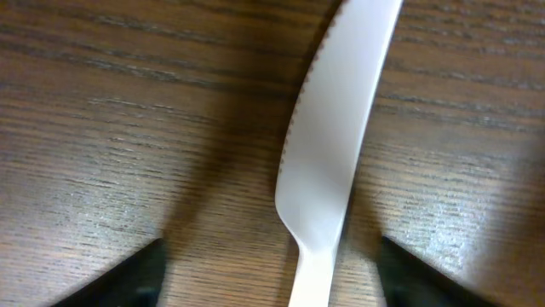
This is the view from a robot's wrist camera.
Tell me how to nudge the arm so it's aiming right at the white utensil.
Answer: To aim the arm at the white utensil, jog it 0.6 inches right and 1.7 inches up.
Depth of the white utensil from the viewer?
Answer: Seen from the camera, the white utensil lies at a depth of 3.1 inches.
